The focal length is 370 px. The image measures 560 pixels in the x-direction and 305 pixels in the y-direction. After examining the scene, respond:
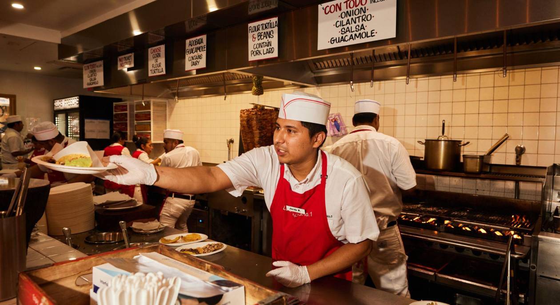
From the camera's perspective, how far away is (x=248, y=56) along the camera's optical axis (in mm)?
3158

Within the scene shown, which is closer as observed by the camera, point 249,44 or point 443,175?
point 249,44

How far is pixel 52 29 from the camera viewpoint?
5012 mm

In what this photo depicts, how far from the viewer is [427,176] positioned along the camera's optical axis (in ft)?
13.3

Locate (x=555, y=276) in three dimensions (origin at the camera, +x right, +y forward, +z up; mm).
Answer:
(1768, 2348, -796)

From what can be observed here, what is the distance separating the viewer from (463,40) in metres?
3.61

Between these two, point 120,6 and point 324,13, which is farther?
point 120,6

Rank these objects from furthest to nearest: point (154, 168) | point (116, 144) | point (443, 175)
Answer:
1. point (116, 144)
2. point (443, 175)
3. point (154, 168)

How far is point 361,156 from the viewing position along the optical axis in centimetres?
313

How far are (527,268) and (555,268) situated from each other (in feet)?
1.35

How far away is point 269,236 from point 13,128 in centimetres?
584

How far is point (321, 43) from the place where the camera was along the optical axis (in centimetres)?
261

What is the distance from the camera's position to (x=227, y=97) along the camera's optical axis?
6.39 meters

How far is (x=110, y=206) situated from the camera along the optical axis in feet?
9.52

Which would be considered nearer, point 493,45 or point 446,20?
point 446,20

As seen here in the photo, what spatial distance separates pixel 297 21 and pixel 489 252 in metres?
2.28

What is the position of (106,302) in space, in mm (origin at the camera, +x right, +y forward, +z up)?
(-346, 730, -299)

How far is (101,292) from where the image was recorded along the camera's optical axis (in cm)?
75

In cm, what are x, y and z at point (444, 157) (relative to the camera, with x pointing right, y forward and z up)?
(166, 369, -5)

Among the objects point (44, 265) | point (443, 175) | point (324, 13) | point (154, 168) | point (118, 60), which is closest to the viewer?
point (44, 265)

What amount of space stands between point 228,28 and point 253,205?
6.94 feet

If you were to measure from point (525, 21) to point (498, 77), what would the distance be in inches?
80.4

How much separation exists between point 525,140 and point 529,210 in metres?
0.70
